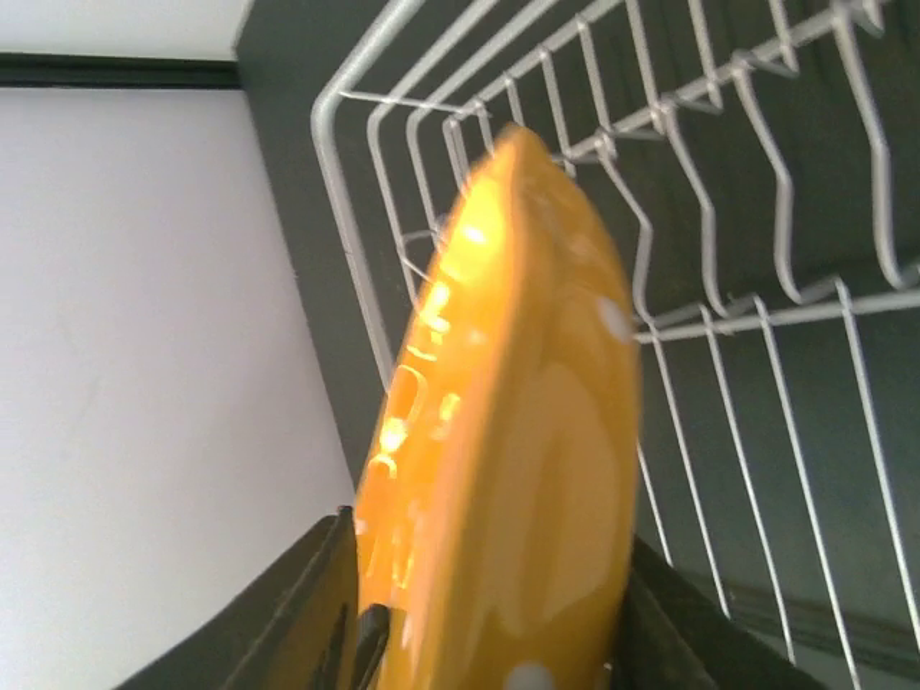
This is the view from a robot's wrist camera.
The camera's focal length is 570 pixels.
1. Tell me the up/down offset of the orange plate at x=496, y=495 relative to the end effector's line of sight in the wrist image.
Up 2.6 centimeters
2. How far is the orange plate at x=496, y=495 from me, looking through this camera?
6.8 centimeters
